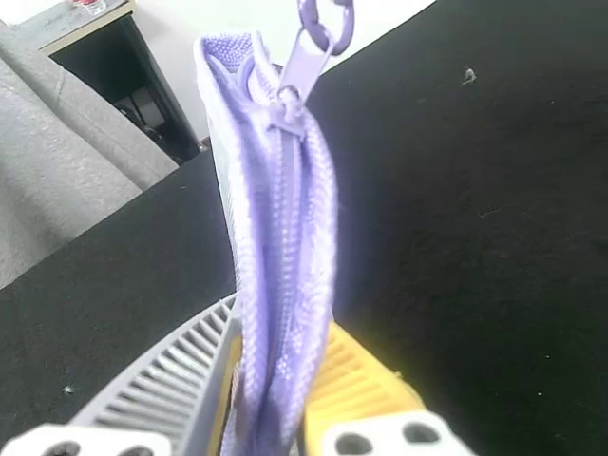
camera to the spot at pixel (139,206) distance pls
47.0 centimetres
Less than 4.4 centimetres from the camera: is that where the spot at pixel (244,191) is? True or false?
false
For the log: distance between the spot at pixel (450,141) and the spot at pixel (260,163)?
30.8 centimetres
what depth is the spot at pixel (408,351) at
26.8 centimetres
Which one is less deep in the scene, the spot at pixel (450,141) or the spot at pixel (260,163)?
the spot at pixel (260,163)
